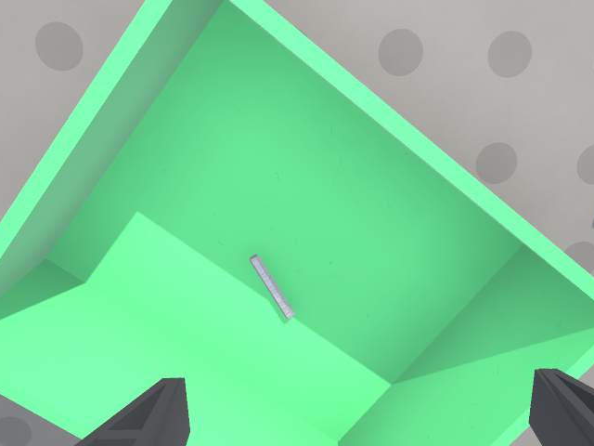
Is it point <513, 380> or the bin at <326, 221> that's closer to the camera?
point <513, 380>

What's the distance to point <205, 240> from the camera position?
roughly 22.0 cm

Measure how far point <409, 117> and the bin at <326, 221> are from each other.
roughly 5.3 cm

Need depth of point <226, 106> from the camera.
roughly 20.4 cm

Point <564, 223> — depth?
roughly 22.3 cm

What's the camera's distance to point <409, 117>?
roughly 20.9 cm

What depth does the camera see point <384, 283> at?
roughly 22.7 cm

Find the depth of point <295, 221>.
roughly 21.8 cm

